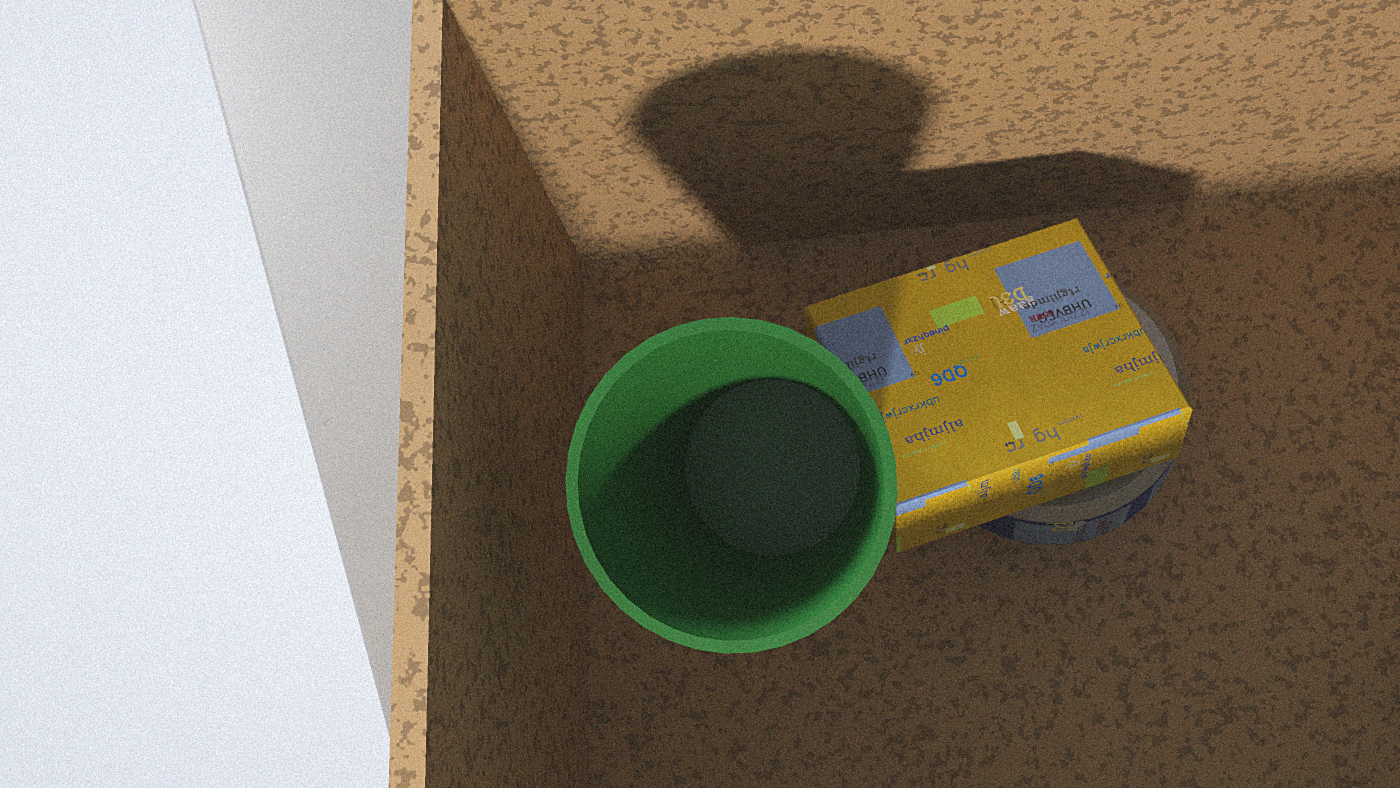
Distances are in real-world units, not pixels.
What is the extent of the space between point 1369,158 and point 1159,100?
91 millimetres

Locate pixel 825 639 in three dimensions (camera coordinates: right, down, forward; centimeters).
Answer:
(4.0, 7.9, 50.9)

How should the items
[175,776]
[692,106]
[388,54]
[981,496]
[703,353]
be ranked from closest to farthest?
[703,353], [981,496], [692,106], [388,54], [175,776]

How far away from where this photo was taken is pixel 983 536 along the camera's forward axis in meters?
0.51

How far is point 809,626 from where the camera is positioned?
369mm

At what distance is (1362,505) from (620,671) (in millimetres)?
242

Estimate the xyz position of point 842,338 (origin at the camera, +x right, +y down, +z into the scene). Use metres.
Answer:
(0.042, -0.016, 0.465)

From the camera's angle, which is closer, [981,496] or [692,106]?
[981,496]

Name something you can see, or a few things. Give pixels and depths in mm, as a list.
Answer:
- cup (731, 485): 447 mm

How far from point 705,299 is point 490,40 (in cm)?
15.0

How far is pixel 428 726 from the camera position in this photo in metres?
0.35

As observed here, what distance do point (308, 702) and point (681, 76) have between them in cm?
94.0

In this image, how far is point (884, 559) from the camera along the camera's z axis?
0.52m

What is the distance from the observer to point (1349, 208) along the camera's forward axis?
20.95 inches

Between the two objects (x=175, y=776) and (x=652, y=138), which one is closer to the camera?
(x=652, y=138)

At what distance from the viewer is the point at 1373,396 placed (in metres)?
0.51

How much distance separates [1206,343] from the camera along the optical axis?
52.4 centimetres

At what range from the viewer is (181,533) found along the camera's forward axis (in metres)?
1.34
